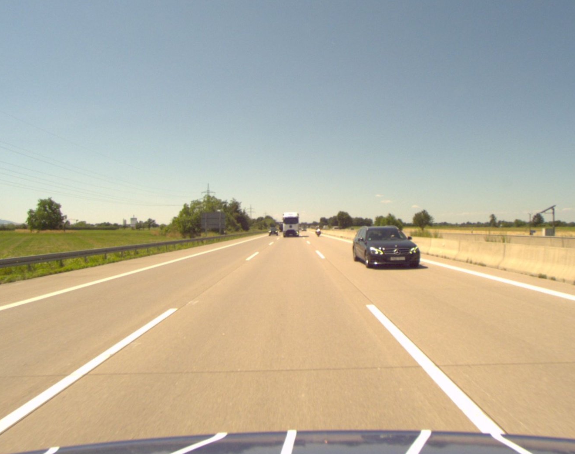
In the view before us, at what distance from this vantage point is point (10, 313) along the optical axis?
8.56 metres

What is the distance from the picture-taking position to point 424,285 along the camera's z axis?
34.0ft

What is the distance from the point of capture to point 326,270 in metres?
14.6

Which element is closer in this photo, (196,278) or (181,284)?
(181,284)

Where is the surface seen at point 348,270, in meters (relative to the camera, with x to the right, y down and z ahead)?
(2.23, 1.58, 14.29)

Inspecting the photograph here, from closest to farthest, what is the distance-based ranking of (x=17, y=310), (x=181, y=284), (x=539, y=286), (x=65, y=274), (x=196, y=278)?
(x=17, y=310) < (x=539, y=286) < (x=181, y=284) < (x=196, y=278) < (x=65, y=274)

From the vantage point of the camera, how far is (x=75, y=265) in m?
20.2

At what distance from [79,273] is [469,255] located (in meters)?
15.6

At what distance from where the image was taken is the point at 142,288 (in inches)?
456

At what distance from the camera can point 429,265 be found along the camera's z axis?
15185mm

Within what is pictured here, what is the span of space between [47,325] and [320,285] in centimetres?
642

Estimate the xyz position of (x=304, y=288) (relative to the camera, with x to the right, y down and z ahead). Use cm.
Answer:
(46, 166, 1060)

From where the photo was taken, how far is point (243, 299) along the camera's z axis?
30.1 ft

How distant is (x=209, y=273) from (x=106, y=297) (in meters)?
4.84

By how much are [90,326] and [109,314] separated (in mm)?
971

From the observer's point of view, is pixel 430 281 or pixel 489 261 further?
pixel 489 261

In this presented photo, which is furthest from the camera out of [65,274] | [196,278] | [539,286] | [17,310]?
[65,274]

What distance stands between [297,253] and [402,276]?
12206 millimetres

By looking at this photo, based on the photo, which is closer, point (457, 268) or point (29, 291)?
point (29, 291)

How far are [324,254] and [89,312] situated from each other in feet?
50.2

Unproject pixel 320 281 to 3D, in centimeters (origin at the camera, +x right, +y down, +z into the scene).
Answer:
(97, 162, 1170)

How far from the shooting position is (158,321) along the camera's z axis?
286 inches

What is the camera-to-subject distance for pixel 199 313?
7815mm
